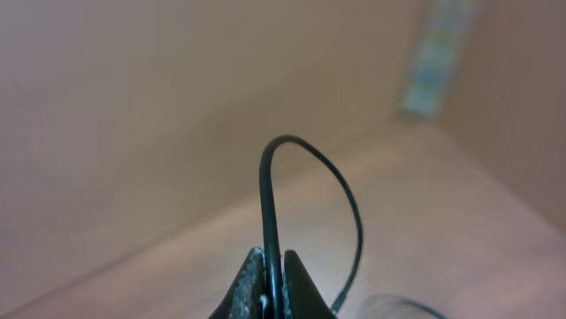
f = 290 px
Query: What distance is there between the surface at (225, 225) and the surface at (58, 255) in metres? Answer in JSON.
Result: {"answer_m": 0.312}
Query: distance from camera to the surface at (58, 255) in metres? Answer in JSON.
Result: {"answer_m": 0.532}
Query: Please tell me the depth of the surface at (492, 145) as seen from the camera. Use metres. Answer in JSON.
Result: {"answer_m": 0.589}
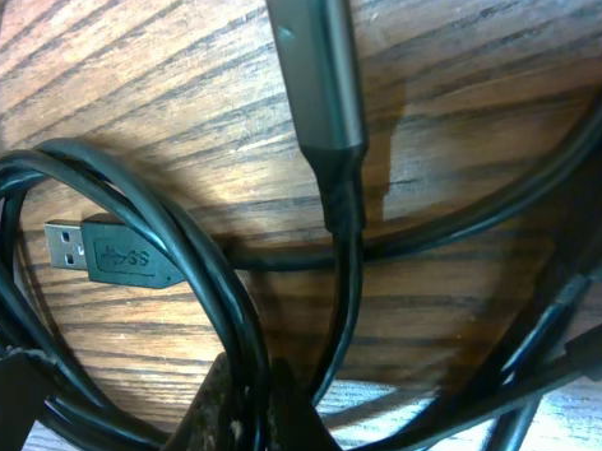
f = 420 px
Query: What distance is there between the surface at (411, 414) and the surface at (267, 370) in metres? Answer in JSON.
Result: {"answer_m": 0.034}
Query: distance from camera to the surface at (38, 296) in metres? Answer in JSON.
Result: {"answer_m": 0.126}
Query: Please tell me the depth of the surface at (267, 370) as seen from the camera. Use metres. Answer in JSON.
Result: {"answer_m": 0.089}
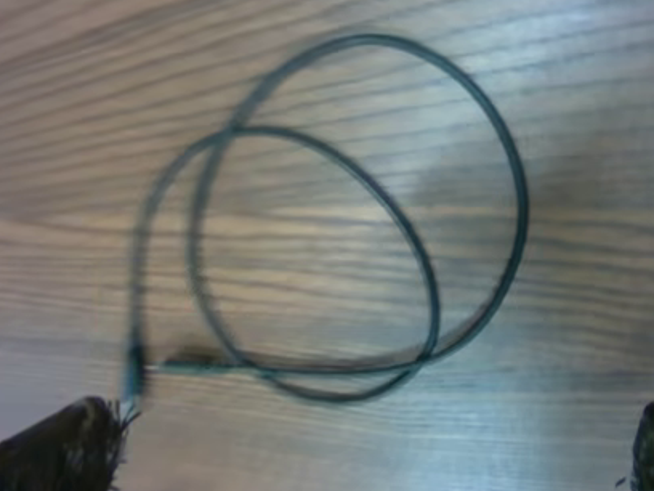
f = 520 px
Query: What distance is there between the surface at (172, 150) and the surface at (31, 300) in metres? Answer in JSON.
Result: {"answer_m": 0.141}
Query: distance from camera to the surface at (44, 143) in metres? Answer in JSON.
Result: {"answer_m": 0.293}
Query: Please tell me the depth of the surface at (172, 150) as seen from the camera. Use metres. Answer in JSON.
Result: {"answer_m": 0.264}
